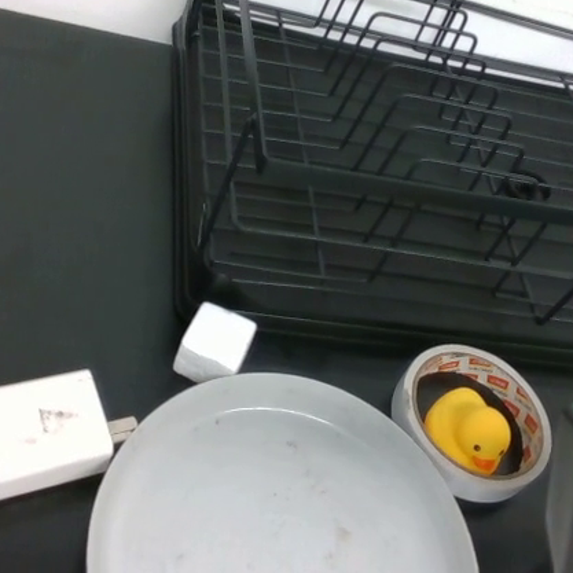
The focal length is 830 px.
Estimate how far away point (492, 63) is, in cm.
76.5
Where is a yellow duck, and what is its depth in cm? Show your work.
Position in the image: (465, 428)
Opposite edges: (436, 401), (501, 458)
Apparent span = sqrt((501 - 436)**2 + (458 - 401)**2) = 86 px
Real span ~ 4.9 cm
Depth = focal length * real span / apparent span = 830 * 4.9 / 86 = 47.3 cm
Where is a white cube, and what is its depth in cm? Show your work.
Position in the image: (217, 338)
Opposite edges: (198, 381), (230, 311)
Apparent span = sqrt((230 - 198)**2 + (381 - 311)**2) = 77 px
Real span ~ 4.2 cm
Depth = focal length * real span / apparent span = 830 * 4.2 / 77 = 45.3 cm
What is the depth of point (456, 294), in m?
0.561
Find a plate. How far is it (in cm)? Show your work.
Position in the image: (257, 473)
Opposite edges: (106, 473), (437, 473)
Apparent span = 437 - 106 = 331 px
Real span ~ 17.6 cm
Depth = focal length * real span / apparent span = 830 * 17.6 / 331 = 44.1 cm
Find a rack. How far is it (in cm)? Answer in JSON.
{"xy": [337, 92], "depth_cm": 68.5}
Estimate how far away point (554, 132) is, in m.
0.750
